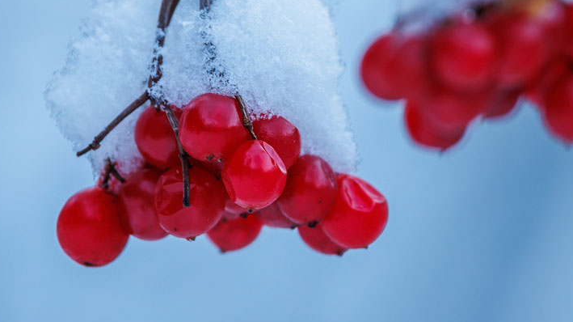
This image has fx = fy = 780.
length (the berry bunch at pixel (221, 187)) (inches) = 1.4
